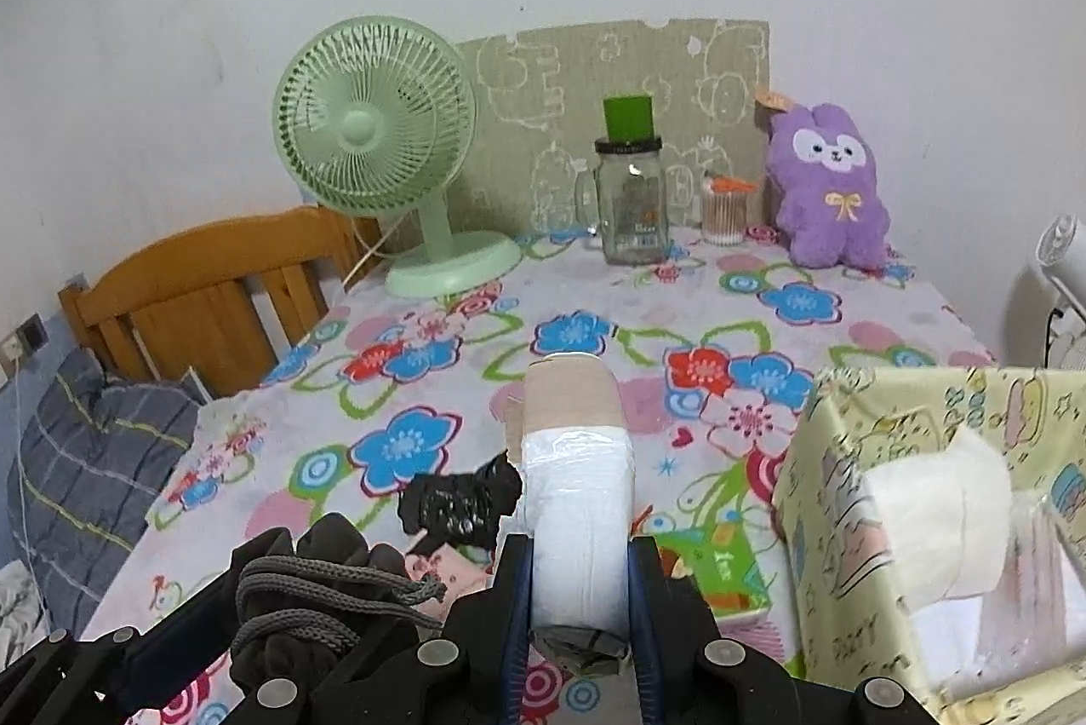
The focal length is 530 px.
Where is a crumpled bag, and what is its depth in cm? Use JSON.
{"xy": [460, 503], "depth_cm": 28.1}
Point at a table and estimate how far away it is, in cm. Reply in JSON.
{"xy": [906, 313], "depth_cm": 43.6}
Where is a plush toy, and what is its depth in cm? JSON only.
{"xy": [831, 187], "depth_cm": 48.9}
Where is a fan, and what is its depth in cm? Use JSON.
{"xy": [379, 126], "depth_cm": 40.8}
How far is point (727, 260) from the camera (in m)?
0.556
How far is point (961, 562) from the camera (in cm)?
18.7
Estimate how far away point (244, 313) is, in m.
0.797
